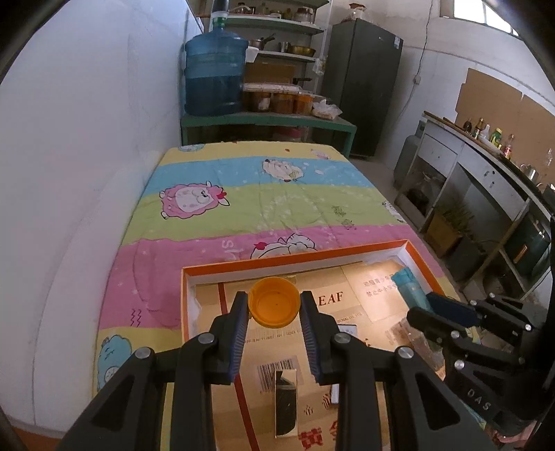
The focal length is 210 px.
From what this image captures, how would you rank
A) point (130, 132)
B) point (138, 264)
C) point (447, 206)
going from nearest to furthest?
point (138, 264) → point (130, 132) → point (447, 206)

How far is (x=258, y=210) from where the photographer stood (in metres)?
0.33

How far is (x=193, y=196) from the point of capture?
13.28 inches

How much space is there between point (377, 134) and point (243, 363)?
92.38 inches

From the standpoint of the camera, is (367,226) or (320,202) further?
(320,202)

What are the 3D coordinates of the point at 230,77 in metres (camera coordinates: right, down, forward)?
(-0.185, -0.685, 0.679)

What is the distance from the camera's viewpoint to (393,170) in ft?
6.29

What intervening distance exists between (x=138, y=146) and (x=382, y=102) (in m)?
2.15

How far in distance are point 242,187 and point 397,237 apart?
0.29 m

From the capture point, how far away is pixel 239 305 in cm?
10.1

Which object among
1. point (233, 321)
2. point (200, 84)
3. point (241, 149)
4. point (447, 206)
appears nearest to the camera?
point (233, 321)

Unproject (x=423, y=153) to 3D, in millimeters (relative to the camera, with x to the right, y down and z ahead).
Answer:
(976, -586, 1060)

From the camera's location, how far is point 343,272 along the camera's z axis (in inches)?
9.97

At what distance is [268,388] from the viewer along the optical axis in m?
0.15

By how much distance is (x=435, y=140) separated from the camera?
36.82 inches

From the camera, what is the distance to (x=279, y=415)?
0.12 meters

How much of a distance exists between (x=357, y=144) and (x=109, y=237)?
220.3cm

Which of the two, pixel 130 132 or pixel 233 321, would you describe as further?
pixel 130 132

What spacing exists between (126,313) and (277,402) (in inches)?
6.96

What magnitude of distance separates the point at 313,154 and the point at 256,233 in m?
0.35

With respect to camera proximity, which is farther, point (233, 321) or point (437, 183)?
point (437, 183)

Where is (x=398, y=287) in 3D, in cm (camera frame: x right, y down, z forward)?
(10.3, 3.8, 15.4)

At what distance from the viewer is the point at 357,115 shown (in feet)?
5.39
